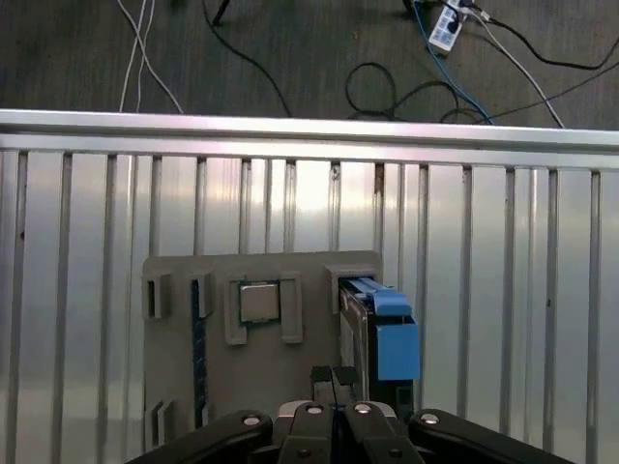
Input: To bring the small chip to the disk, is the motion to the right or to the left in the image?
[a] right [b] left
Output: a
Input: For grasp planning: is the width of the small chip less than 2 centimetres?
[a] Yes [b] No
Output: b
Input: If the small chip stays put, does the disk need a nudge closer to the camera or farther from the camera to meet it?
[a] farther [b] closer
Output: a
